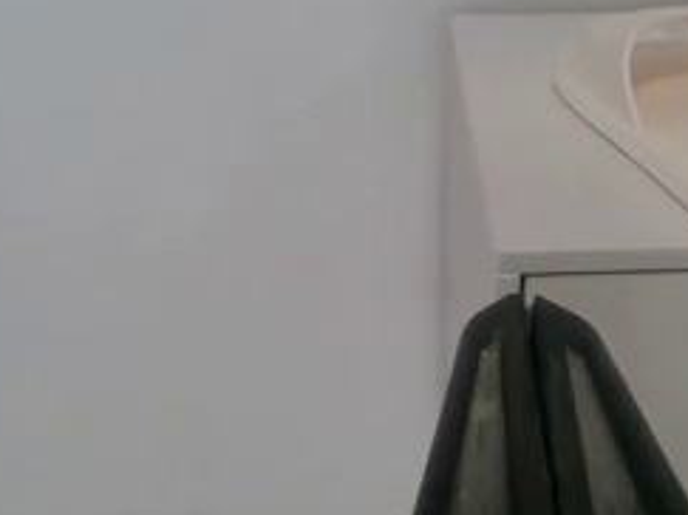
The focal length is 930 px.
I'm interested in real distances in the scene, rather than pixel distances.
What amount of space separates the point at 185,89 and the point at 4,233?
0.142m

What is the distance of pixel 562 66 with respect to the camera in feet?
1.264

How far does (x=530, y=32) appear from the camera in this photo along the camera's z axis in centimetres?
46.0

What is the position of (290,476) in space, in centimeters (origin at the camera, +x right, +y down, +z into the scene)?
(-3.8, 15.8, 66.3)

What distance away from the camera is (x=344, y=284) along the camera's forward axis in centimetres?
58.3

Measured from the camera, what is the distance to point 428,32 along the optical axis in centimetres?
50.7

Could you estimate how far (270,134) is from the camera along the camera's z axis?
0.536 metres

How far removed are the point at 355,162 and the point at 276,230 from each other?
6.4 centimetres

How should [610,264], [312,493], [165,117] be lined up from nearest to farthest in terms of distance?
[610,264], [165,117], [312,493]

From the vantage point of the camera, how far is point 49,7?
0.504m

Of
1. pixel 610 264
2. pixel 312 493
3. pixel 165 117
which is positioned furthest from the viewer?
pixel 312 493

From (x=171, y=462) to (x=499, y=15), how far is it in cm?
37.6

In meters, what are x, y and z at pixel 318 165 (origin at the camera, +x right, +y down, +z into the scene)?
(-0.013, -0.051, 0.544)

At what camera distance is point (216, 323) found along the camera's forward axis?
60.0 cm

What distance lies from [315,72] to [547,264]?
0.266 m

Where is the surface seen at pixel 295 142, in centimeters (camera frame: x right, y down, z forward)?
(-2.5, -6.3, 53.8)

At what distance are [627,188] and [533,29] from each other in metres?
0.173

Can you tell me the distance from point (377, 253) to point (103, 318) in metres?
0.177

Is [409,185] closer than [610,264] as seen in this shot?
No

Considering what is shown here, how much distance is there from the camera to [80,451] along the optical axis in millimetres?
654

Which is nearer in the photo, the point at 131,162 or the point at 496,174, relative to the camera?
the point at 496,174

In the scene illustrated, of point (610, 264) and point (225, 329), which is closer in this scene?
point (610, 264)

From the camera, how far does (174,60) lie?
1.695 feet
